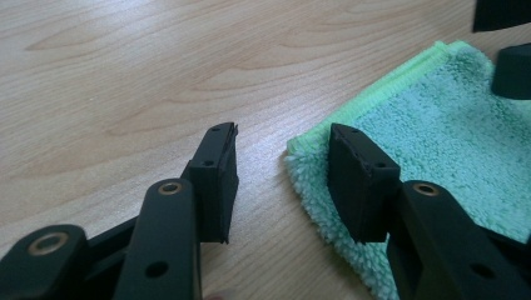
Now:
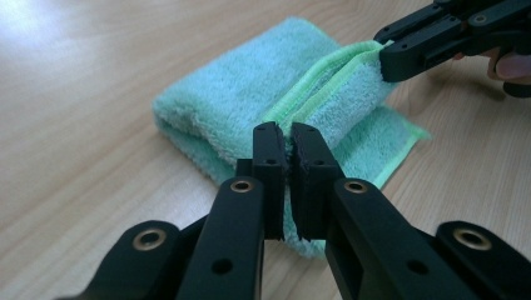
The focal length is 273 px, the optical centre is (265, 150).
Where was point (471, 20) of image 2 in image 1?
out of view
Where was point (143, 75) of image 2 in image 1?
hidden
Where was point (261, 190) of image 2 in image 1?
on the gripper
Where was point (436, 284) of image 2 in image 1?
on the gripper
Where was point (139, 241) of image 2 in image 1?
on the gripper
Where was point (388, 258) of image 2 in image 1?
on the gripper
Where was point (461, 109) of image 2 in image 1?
out of view
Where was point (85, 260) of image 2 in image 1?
out of view
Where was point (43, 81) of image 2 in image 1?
hidden
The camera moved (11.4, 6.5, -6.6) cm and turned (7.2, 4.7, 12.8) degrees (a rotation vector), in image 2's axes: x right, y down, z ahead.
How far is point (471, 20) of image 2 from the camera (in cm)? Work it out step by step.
In image 1: out of view, so can't triangulate
Depth ~ 14.0 cm
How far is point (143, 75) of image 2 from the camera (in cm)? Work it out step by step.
In image 1: hidden, so can't triangulate
Depth ~ 18.9 cm
